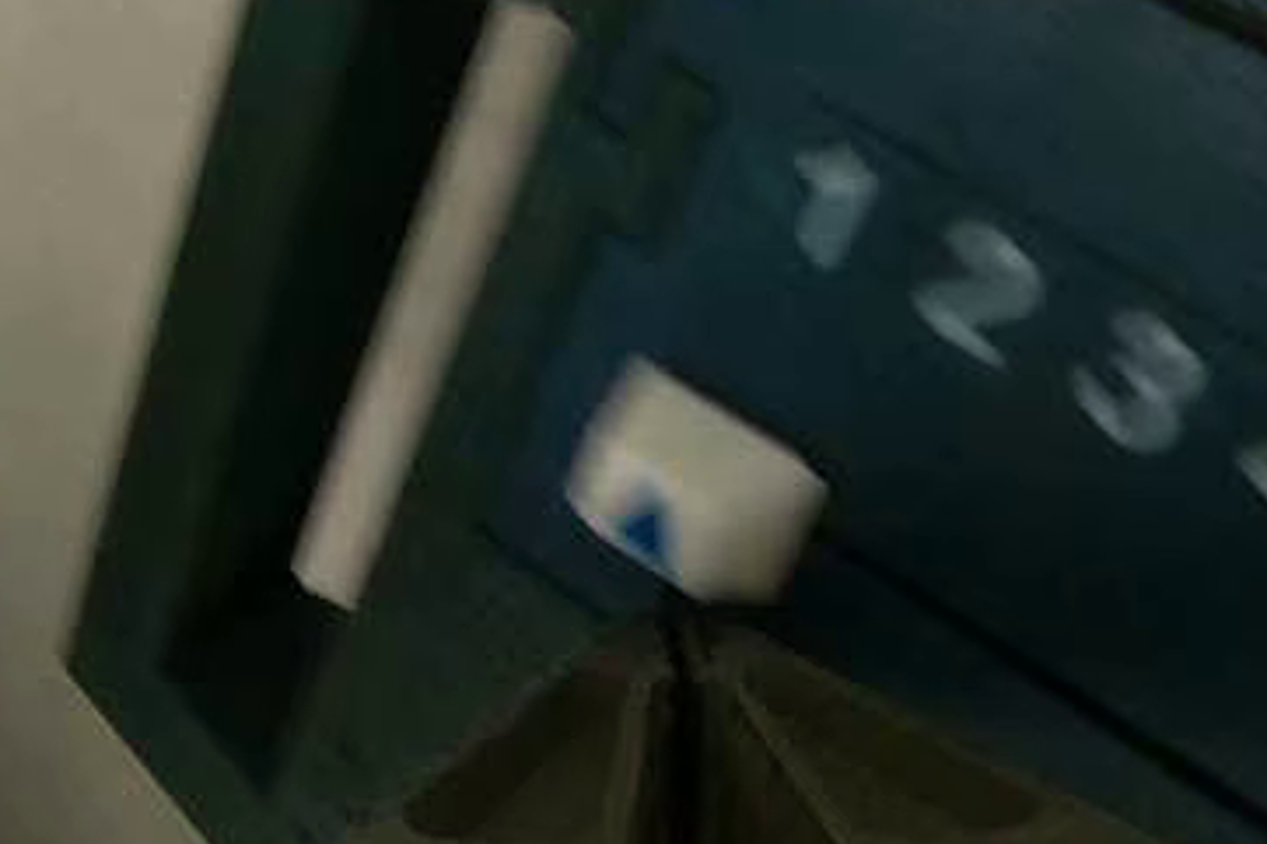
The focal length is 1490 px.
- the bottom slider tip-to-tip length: 0.02m
